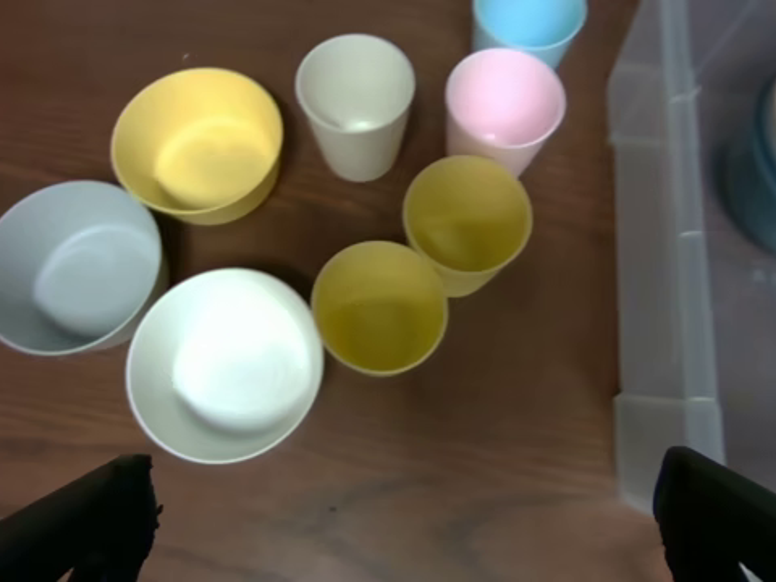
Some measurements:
> From the camera's view, to sweep the yellow cup seen at <199, 128> away from the gripper, do you sweep to the right?
(A) no (B) yes
A
> Poking the yellow cup seen at <199, 128> so it drifts away from the pink cup seen at <505, 91>: right or left side, as the camera sees it?
(A) right (B) left
A
> If the goal is to get the white bowl seen at <223, 366> farther from the photo's vertical midline, should I tap its left or right side?
(A) right (B) left
A
> If arms enter from the left and right edges of the photo and the nearer arm always does the grasp, should the left arm take the pink cup seen at <505, 91>?
(A) yes (B) no
B
